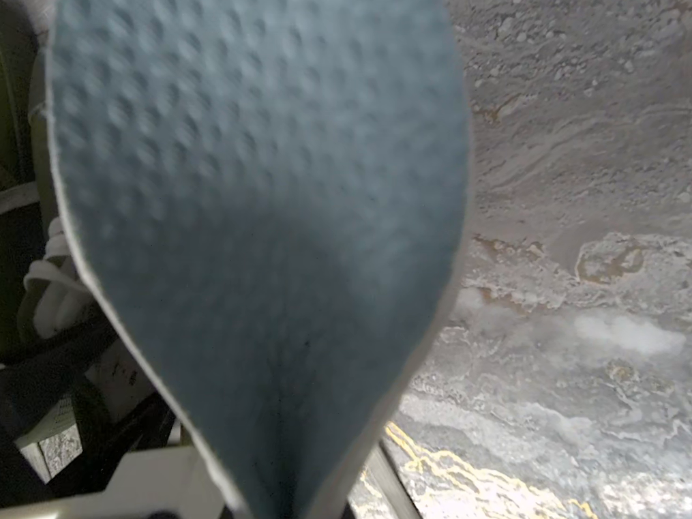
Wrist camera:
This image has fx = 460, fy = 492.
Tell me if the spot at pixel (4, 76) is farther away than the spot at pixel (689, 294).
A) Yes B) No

A

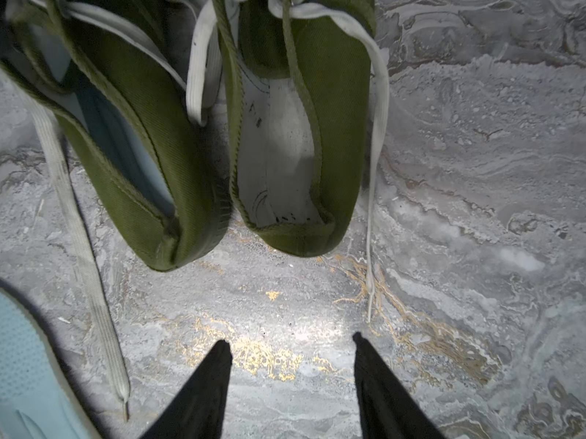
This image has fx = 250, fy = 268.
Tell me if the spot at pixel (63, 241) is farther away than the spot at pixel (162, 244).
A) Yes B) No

A

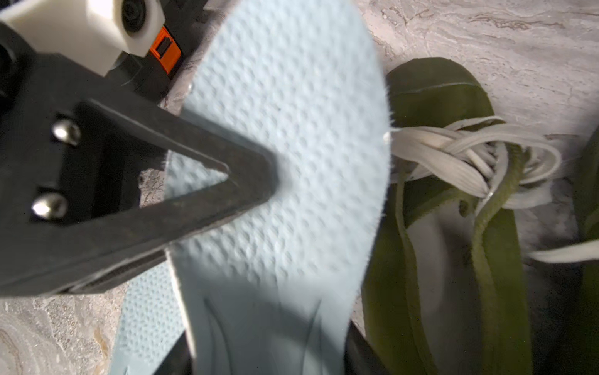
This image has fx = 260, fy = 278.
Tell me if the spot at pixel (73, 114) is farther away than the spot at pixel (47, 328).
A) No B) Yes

A

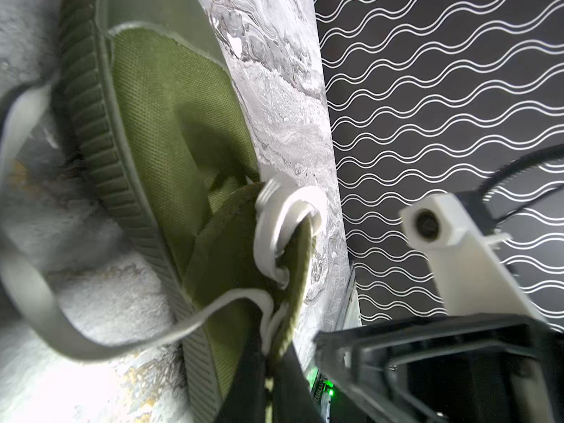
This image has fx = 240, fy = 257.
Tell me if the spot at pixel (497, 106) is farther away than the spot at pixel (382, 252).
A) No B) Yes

A

